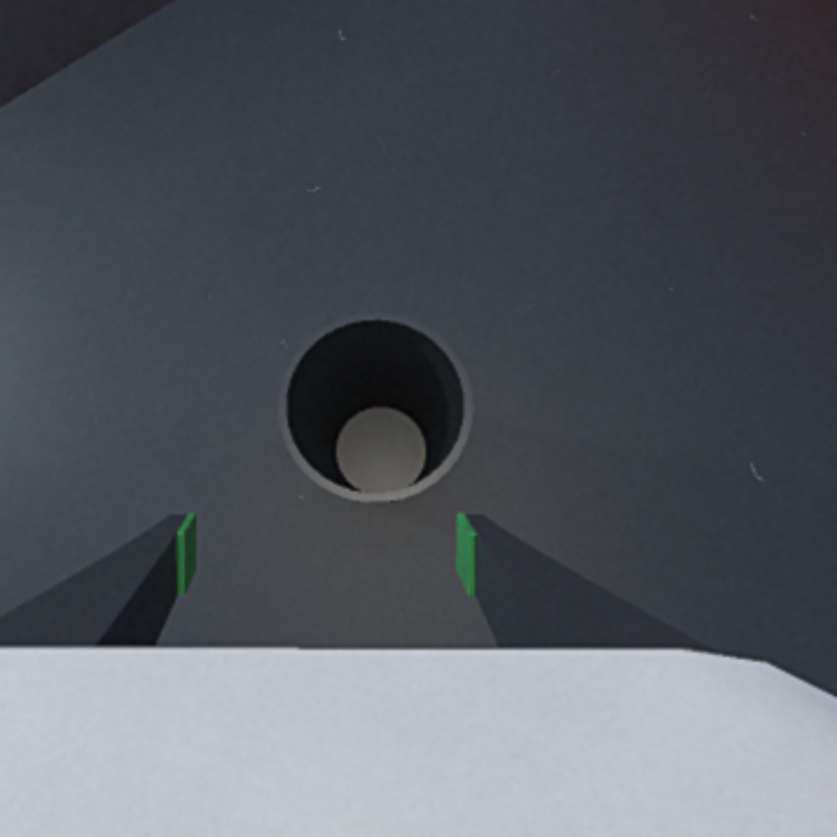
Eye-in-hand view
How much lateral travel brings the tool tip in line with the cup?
right 0.025 m
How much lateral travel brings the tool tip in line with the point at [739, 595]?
right 0.183 m
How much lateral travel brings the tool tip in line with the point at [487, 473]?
right 0.078 m
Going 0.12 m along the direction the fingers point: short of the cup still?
yes
